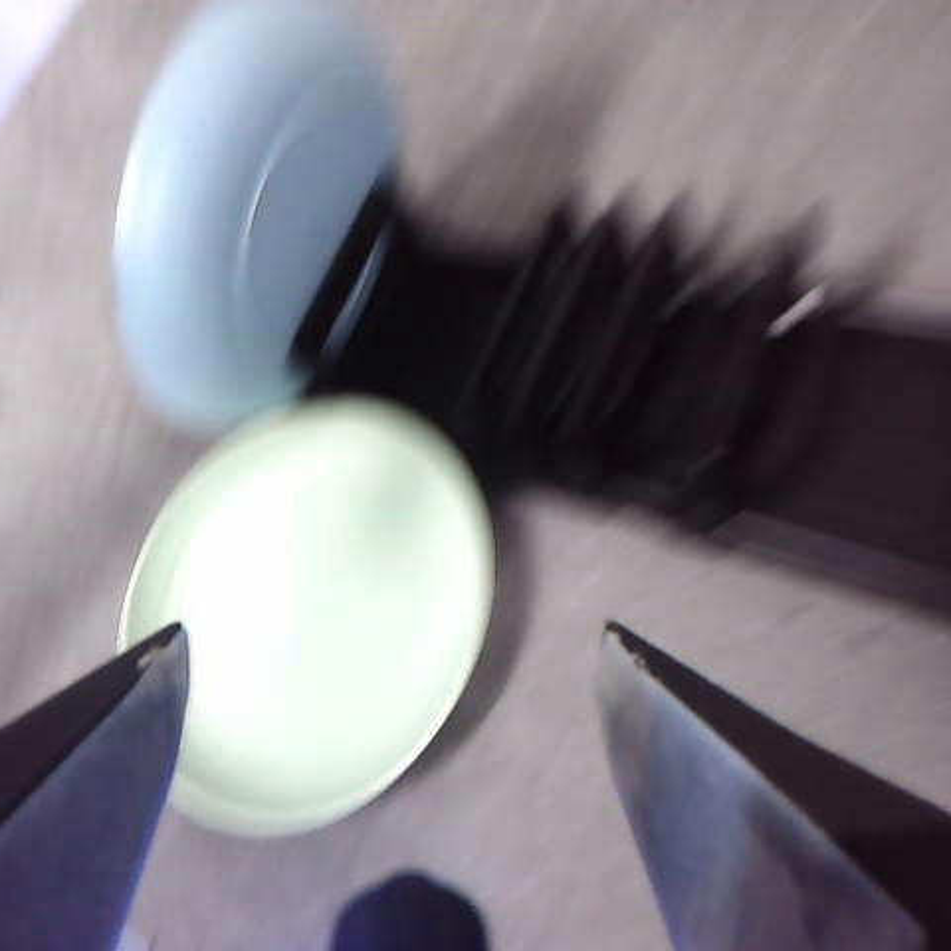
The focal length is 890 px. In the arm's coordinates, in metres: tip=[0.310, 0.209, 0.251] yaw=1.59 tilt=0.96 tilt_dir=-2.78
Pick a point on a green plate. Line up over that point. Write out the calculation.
Green plate: pixel (323, 597)
Where the gripper would land: (677, 843)
Offset right in the image ≈ -0.150 m
Offset up in the image ≈ 0.117 m
Image right, in the arm's axes = (cos(yaw), sin(yaw)) = (cos(1.59), sin(1.59)) = (-0.019, 1.000)
Image up, in the arm's axes = (-sin(yaw), cos(yaw)) = (-1.000, -0.019)
Move = offset right × image right + offset up × image up = -0.150 × (-0.019, 1.000) + 0.117 × (-1.000, -0.019) = (-0.114, -0.152) m
Goal = tip + move = (0.310, 0.209) + (-0.114, -0.152) = (0.196, 0.057) m
Distance to move = √((-0.114)² + (-0.152)²) = 0.190 m
Lined up already (within 0.02 m)? 0.190 ≥ 0.02, so no
